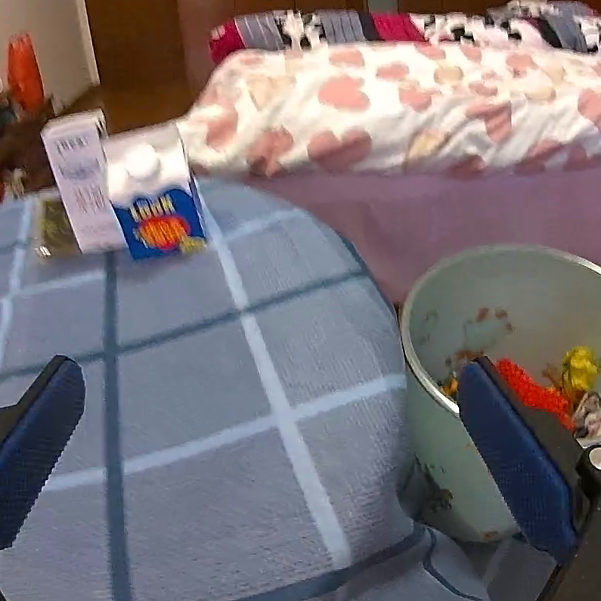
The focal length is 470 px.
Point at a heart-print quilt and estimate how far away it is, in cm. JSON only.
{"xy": [464, 111], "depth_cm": 83.1}
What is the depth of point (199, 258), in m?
0.412
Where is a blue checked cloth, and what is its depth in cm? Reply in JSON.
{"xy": [221, 548], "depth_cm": 18.6}
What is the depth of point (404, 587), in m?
0.207
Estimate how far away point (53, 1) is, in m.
3.050
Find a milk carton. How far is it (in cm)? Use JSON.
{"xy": [153, 193], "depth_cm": 38.9}
